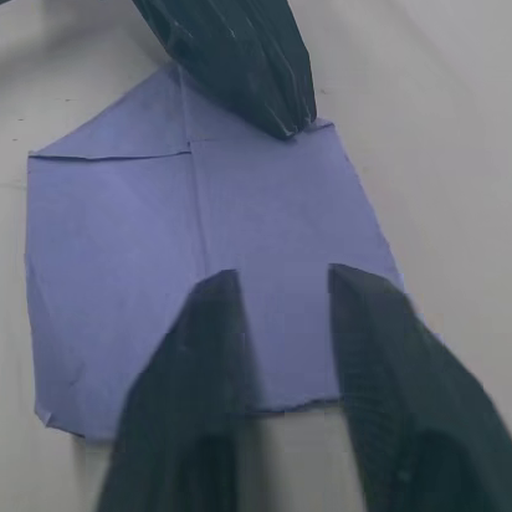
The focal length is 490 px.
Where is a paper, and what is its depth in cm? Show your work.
Location: (165, 193)
Opposite edges: (27, 271), (373, 214)
Size in the image = sqrt((373 - 27)^2 + (271 - 214)^2) = 351 px
Physical size ≈ 8.2 cm
Distance = focal length * physical size / size in the image = 490 * 8.2 / 351 = 11.4 cm
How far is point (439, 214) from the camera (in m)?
0.129
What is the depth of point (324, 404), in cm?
9.2
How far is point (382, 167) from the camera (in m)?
0.137
